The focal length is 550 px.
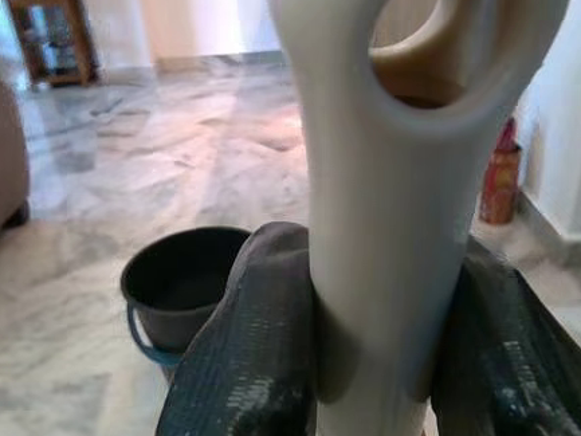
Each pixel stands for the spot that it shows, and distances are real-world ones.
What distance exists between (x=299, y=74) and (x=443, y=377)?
0.050 m

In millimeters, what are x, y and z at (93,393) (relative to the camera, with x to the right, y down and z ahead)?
(-391, 351, 1122)

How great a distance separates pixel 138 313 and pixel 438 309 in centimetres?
93.6

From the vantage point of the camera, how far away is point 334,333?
0.074m

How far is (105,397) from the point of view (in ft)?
3.636

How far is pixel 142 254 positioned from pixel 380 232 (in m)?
1.044

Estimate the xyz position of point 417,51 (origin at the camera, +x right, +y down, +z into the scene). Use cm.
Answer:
(1.6, -2.0, 6.5)

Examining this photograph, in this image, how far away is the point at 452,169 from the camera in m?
0.060

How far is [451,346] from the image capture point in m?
0.075

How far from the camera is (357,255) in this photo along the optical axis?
0.065 metres

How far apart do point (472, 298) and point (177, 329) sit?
89.8 centimetres

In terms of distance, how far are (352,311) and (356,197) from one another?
0.055ft

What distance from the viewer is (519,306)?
0.228ft

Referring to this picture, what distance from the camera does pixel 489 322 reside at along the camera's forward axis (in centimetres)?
6.8

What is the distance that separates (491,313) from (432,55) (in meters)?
0.033

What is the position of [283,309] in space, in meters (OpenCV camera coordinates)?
(-0.001, 0.011, 0.068)

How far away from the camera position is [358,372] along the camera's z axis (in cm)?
7.7

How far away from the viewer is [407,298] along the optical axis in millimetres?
68
